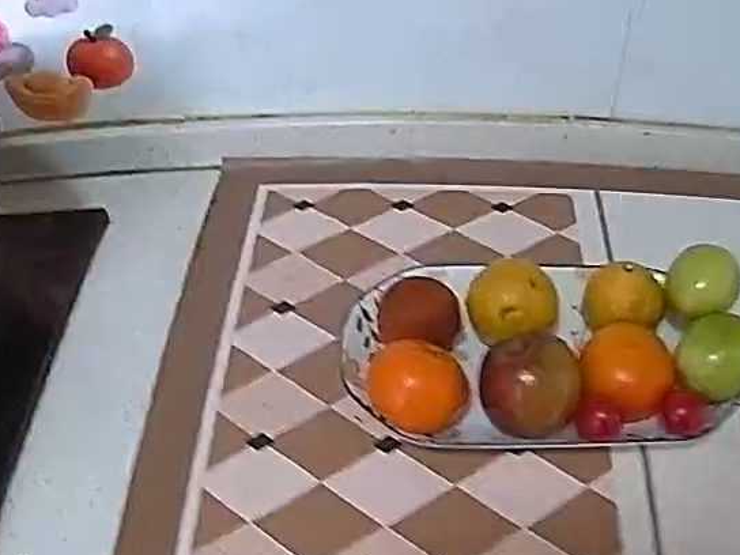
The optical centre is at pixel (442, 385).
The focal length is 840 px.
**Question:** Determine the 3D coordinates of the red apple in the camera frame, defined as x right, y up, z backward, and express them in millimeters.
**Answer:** [45, 9, -488]

